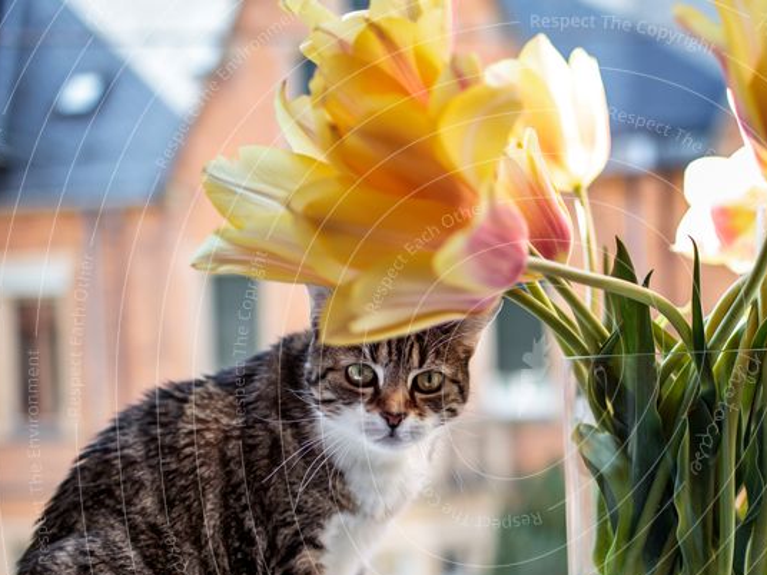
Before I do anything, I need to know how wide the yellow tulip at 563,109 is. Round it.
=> 0.05 m
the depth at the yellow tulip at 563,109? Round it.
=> 0.96 m
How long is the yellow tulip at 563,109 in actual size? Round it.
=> 0.10 m
